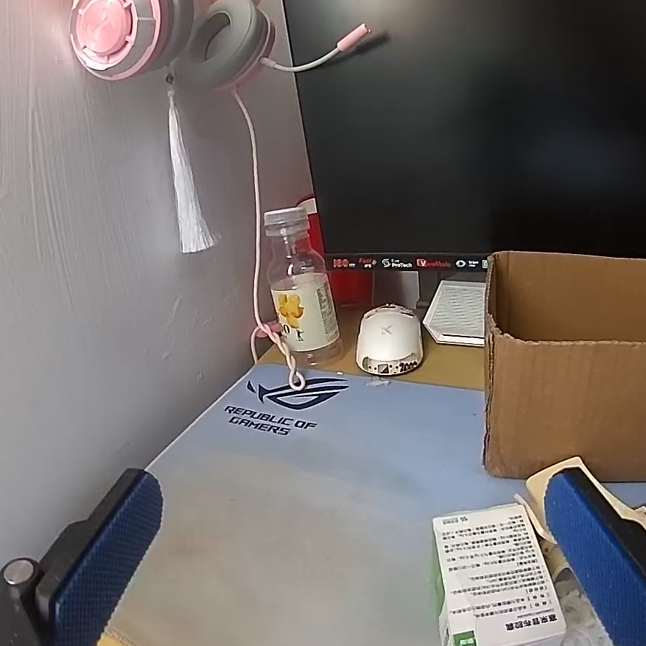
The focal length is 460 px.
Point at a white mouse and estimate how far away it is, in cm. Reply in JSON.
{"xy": [390, 329], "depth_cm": 42.2}
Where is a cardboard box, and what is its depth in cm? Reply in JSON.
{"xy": [644, 369], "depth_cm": 20.6}
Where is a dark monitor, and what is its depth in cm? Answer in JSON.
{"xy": [611, 57], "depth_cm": 24.7}
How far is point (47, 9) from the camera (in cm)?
20.5
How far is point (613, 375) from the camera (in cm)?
21.4
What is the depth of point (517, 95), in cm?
29.0
